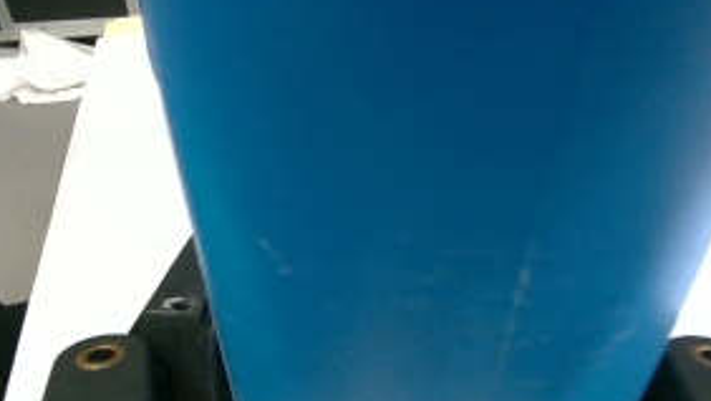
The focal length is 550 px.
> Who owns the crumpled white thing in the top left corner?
I can't tell from the photo who owns it.
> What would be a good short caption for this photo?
Smooth blue object up close
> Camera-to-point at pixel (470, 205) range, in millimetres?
44 mm.
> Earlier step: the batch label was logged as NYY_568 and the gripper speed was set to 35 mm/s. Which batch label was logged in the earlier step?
The batch label logged was NYY_568.
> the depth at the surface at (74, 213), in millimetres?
303 mm.
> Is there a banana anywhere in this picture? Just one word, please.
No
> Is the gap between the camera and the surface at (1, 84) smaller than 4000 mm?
Yes.
